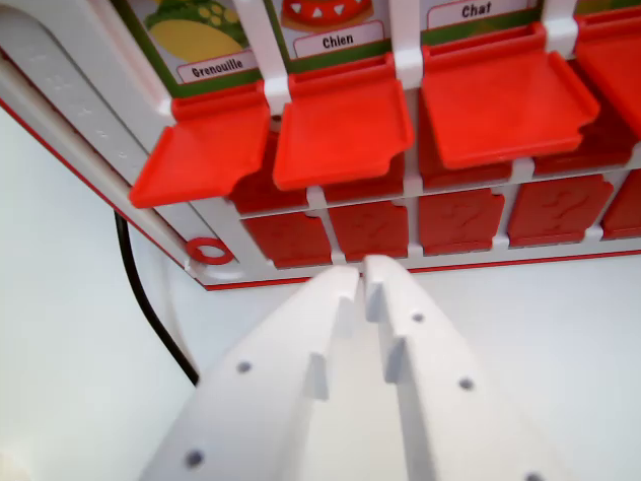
Question: Pick the farther one: the spot at pixel (x=598, y=391) or the game board @ (x=98, y=129). Return JSON.
Answer: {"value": "spot at pixel (x=598, y=391)"}

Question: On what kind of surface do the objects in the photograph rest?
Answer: A plain white surface

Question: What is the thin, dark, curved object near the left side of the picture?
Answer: A black cable

Question: Find the distance between the spot at pixel (x=170, y=261) and the camera. In metres, please. Return JSON.
Answer: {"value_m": 0.188}

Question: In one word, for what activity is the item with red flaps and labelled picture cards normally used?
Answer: Playing

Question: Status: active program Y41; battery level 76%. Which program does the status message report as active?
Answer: Y41

